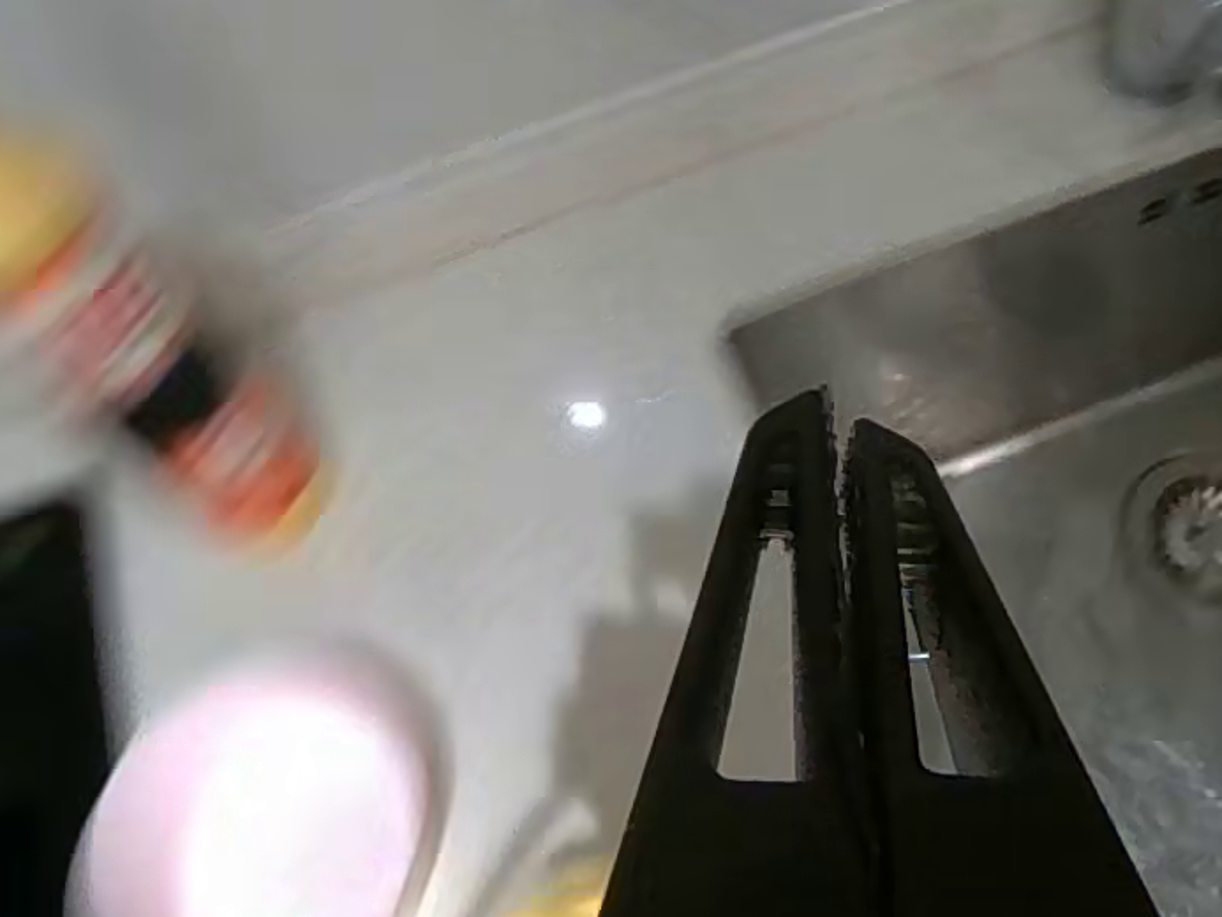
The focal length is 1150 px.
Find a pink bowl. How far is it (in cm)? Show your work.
Pixel: (256, 827)
Opposite edges: (69, 895), (426, 784)
Size in pixels = √((426 - 69)² + (895 - 784)²) = 374 px
True size ≈ 13.9 cm
Distance = focal length · true size / size in pixels = 1150 · 13.9 / 374 = 42.7 cm
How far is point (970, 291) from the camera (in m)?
0.597
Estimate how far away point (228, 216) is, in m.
0.576
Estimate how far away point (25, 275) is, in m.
0.366
